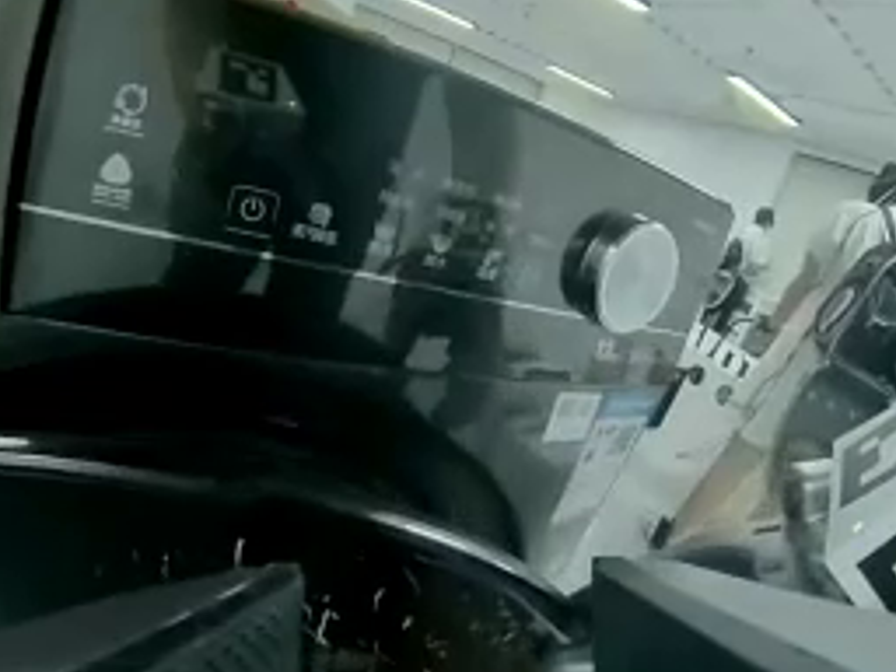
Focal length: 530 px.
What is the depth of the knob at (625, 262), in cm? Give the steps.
Real size ≈ 5.9 cm
Edges: (596, 319), (647, 219)
Apparent size = √((647 − 596)² + (319 − 219)²) = 112 px
Depth = focal length × real size / apparent size = 530 × 5.9 / 112 = 27.9 cm
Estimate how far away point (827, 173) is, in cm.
508.1
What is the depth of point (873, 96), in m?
3.691
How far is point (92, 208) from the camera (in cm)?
16.8
